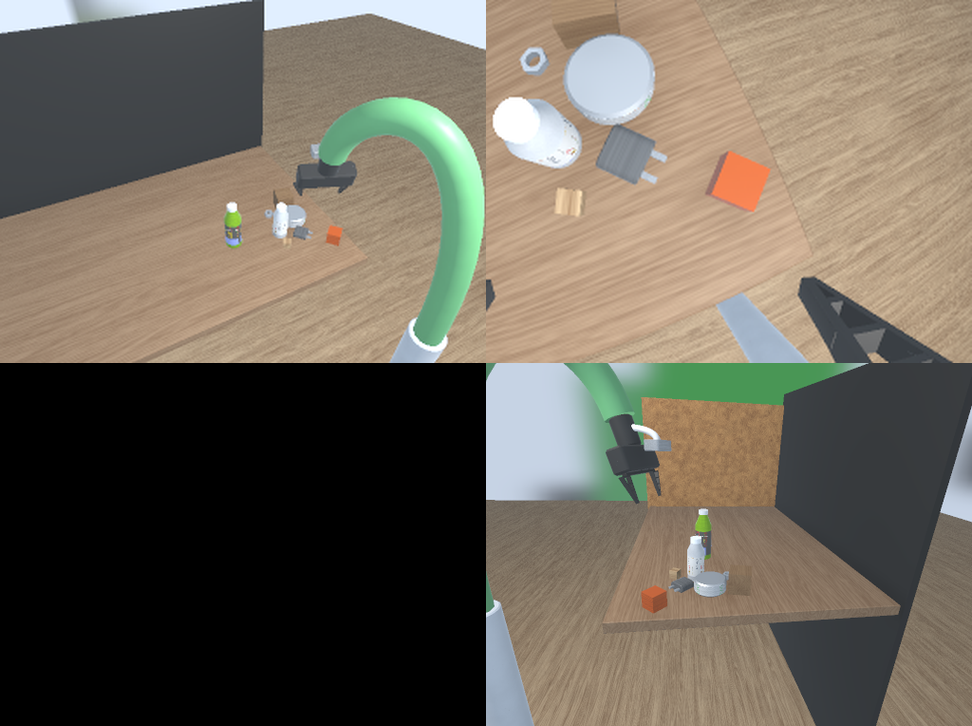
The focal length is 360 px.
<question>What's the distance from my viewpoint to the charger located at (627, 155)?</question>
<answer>31 centimetres</answer>
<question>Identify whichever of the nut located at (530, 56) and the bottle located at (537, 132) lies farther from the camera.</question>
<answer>the nut</answer>
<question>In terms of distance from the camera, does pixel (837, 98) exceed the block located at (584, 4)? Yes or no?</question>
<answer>yes</answer>
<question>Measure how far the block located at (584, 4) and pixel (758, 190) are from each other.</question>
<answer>23 centimetres</answer>
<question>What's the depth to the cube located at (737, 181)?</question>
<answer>31 centimetres</answer>
